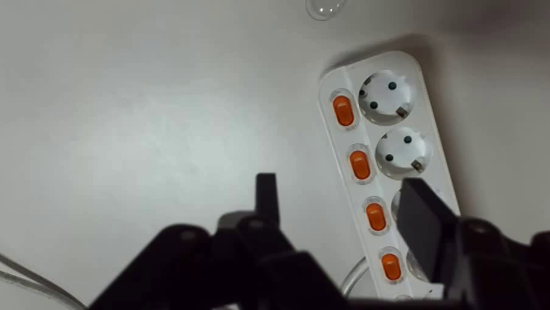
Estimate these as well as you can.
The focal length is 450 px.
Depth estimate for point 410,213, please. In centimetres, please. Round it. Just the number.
16
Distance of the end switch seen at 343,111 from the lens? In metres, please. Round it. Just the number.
0.32
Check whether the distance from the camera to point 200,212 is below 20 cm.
Nope.
